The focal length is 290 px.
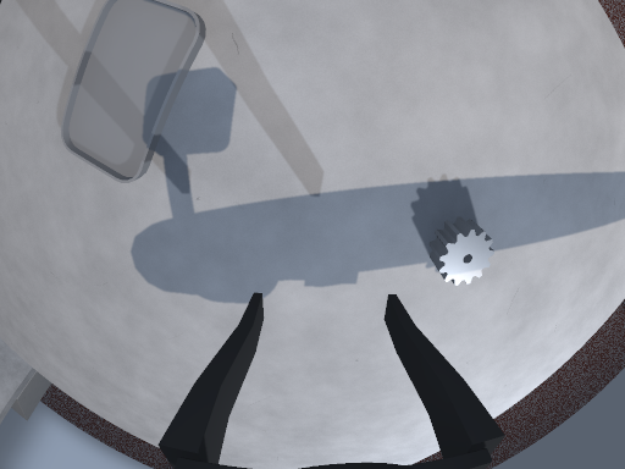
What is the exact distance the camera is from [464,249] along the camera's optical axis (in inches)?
6.68

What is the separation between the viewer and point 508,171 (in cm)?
16.7

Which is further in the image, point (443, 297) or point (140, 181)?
point (443, 297)

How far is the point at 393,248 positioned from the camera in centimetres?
19.3

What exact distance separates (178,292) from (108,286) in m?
0.075

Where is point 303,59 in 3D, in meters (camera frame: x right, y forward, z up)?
(-0.005, 0.143, 0.097)

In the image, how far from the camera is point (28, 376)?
2.675 ft

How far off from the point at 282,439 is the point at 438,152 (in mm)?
367

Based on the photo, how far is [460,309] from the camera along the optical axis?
0.217 metres

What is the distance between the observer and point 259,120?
15.8 cm

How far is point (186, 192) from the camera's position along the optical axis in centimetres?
17.7

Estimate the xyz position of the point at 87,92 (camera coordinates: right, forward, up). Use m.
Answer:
(-0.153, 0.141, 0.097)

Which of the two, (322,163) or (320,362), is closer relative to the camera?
(322,163)

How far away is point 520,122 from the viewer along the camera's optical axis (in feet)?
0.500

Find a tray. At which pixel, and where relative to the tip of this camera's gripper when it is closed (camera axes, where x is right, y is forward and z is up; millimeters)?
(130,83), offset (-121, -18, 135)

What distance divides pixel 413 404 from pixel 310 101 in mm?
315

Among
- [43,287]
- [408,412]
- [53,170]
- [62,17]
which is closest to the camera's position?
[62,17]

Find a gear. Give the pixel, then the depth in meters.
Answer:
(459, 248), 0.169 meters

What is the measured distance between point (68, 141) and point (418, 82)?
238 millimetres
